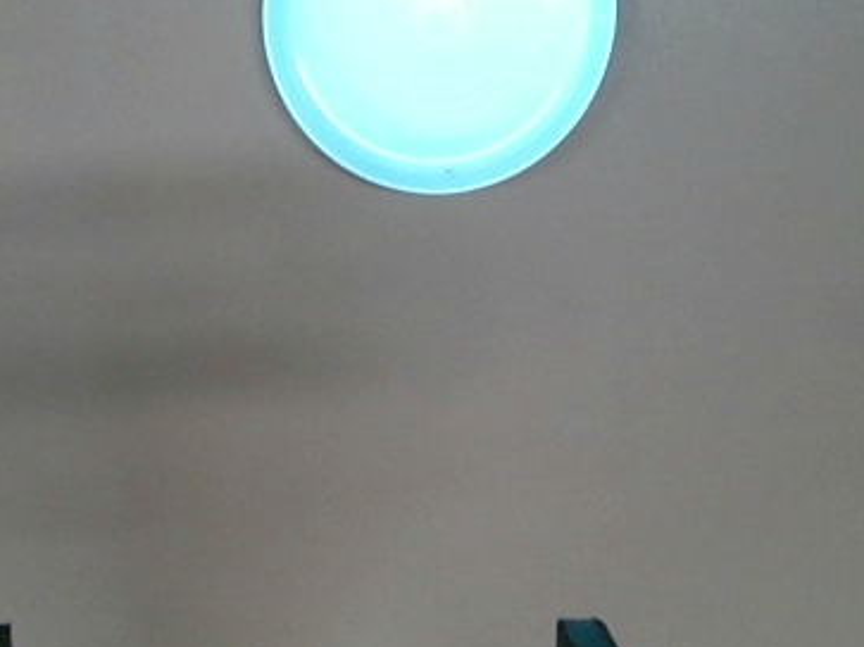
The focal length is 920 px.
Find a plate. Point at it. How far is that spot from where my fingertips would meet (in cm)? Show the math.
Where the fingertips would meet: at (285, 638), depth ≈ 16.4 cm
Plate: at (441, 8), depth ≈ 49.3 cm
Ahead = object depth - fingertip depth = 49.3 - 16.4 = 32.9 cm
Right of the fingertips ≈ 6.2 cm
Down from the fingertips ≈ -21.8 cm
Straight-line distance = √(ahead² + right² + down²) = √(32.9² + 6.2² + (-21.8)²) = 40.0 cm
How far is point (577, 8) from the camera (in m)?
0.491
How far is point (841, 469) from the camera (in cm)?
56.2
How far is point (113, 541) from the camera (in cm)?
58.3
